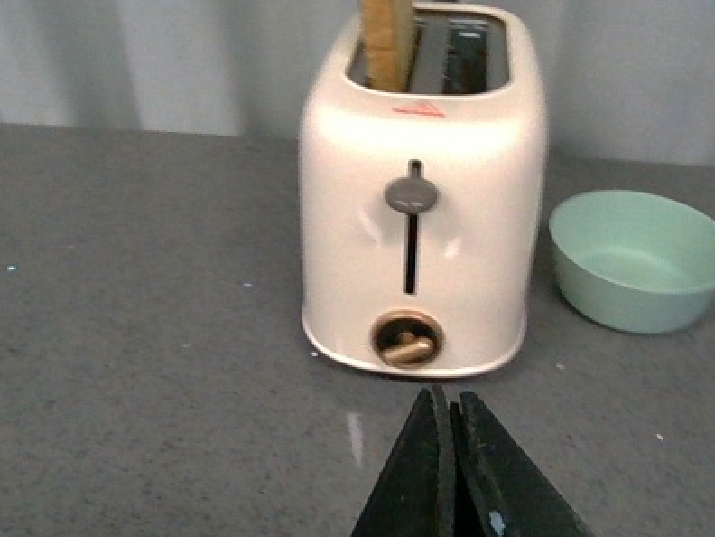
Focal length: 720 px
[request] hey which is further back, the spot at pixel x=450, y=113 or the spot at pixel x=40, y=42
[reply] spot at pixel x=40, y=42
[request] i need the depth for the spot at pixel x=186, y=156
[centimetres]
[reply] 66.8
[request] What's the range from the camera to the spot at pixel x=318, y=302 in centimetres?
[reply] 39.8
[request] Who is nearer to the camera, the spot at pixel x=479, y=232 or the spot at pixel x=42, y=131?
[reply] spot at pixel x=479, y=232
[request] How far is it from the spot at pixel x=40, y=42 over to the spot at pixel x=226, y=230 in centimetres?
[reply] 28.3
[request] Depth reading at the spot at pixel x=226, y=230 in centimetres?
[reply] 55.8
